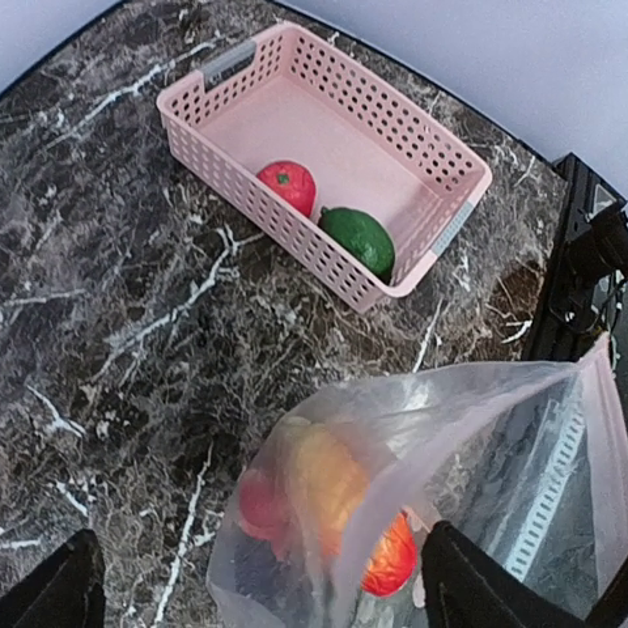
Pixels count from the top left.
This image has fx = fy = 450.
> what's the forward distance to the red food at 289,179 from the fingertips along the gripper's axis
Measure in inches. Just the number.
13.8
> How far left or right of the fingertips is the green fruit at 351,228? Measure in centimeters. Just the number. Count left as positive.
-8.0
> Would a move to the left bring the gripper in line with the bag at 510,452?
No.
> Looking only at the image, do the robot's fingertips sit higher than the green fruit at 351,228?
No.
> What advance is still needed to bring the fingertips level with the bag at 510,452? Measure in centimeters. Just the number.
25.2
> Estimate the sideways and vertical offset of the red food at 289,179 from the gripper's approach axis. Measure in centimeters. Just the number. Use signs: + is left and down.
-2.7, -4.0
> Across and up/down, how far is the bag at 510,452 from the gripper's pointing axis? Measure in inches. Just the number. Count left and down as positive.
-10.4, 8.2
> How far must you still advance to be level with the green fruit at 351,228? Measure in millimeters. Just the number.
321
